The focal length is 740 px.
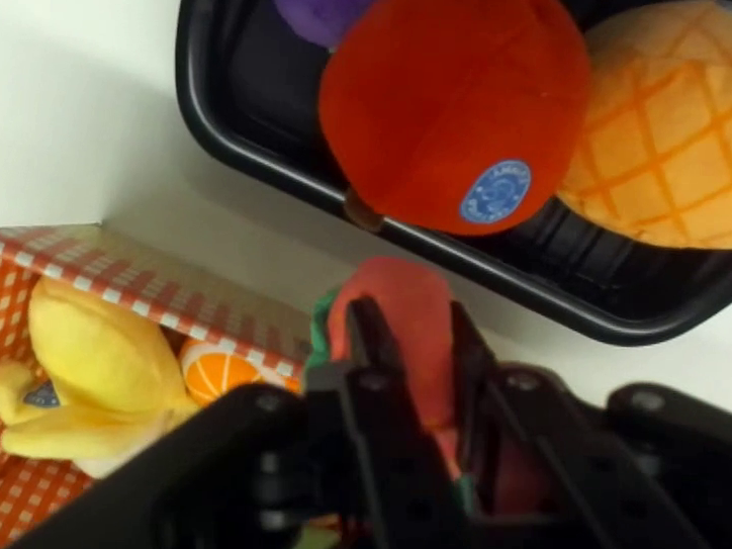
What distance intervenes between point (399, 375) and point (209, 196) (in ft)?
0.709

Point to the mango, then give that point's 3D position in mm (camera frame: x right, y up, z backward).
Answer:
(391, 305), at (5, -7, -163)

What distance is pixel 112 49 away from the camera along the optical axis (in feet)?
0.994

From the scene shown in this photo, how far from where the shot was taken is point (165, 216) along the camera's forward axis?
332 millimetres

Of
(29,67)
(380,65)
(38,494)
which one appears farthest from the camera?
(38,494)

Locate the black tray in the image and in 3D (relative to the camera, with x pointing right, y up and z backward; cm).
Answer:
(262,104), at (-4.4, 7.2, -30.9)

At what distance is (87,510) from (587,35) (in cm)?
23.8

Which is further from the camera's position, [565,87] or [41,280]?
[41,280]

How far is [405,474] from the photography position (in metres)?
0.098

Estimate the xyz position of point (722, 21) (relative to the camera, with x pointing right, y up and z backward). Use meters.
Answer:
(0.107, 0.077, -0.241)

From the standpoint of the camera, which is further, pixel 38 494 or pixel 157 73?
pixel 38 494

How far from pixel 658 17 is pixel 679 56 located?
1.9 cm

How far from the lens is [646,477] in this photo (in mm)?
101

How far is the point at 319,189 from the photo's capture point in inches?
11.90

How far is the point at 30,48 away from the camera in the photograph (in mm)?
302

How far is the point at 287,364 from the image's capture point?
251mm

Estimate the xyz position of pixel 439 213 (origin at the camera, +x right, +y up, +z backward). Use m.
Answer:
(0.020, 0.018, -0.218)

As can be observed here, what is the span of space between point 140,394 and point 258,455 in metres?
0.204

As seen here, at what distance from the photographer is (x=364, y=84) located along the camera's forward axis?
0.207 m
